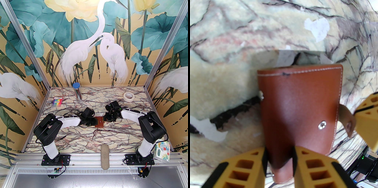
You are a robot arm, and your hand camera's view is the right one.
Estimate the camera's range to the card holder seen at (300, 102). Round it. ~8 centimetres
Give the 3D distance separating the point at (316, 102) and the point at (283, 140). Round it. ~4 centimetres
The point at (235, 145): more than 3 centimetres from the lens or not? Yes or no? Yes
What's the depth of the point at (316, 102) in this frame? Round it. ~9 centimetres
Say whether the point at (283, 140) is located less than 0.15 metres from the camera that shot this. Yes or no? Yes
